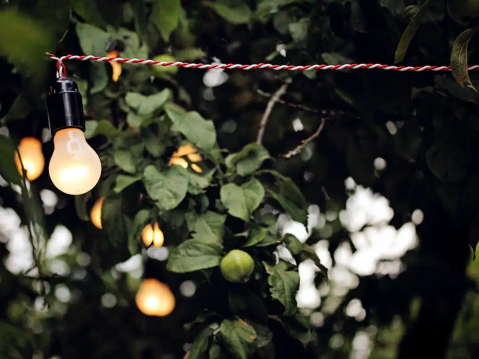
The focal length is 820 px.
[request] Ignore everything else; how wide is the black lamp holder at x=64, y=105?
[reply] roughly 40 millimetres
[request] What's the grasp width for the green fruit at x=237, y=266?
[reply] My estimate is 45 millimetres.
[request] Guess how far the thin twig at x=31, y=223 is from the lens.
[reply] Around 865 millimetres.
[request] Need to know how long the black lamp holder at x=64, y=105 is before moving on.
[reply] Looks like 57 millimetres.
